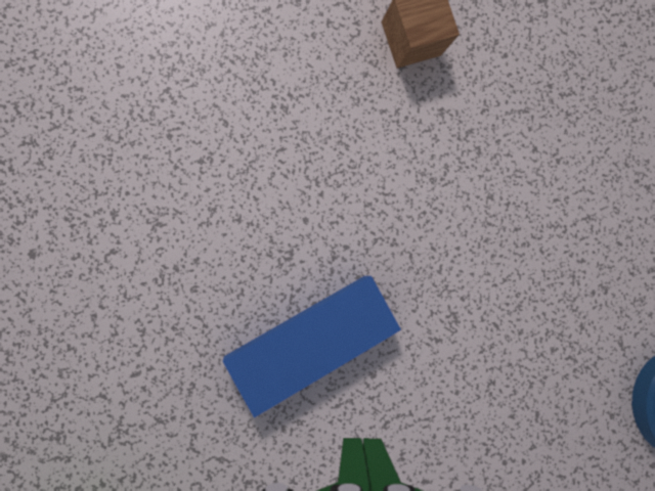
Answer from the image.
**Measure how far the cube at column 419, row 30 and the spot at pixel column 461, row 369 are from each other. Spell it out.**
ten inches

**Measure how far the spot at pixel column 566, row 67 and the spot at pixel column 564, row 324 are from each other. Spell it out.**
eight inches

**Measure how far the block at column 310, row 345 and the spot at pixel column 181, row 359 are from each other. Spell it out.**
four inches

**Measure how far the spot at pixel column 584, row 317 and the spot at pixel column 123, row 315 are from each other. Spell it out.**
fourteen inches

